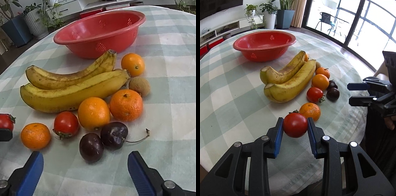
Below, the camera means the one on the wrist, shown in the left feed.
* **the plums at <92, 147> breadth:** 25 mm.
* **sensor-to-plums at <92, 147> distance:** 149 mm.
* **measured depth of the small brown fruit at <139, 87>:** 182 mm.
